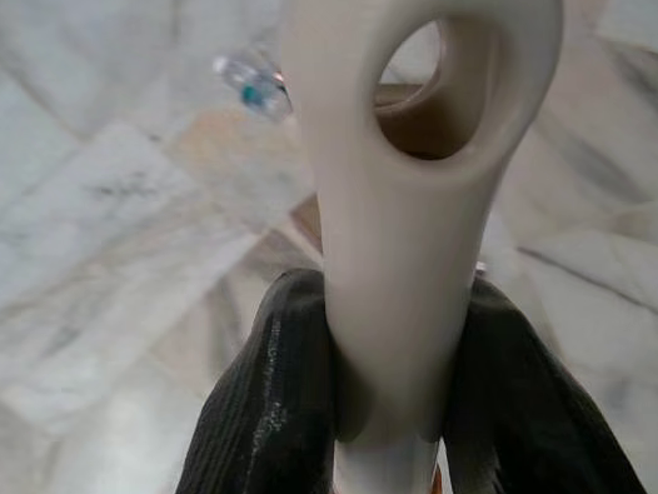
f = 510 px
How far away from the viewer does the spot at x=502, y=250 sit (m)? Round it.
0.79
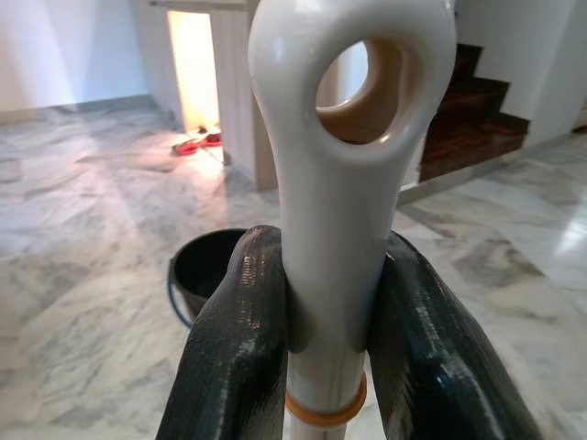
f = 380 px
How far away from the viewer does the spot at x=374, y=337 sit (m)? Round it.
0.08
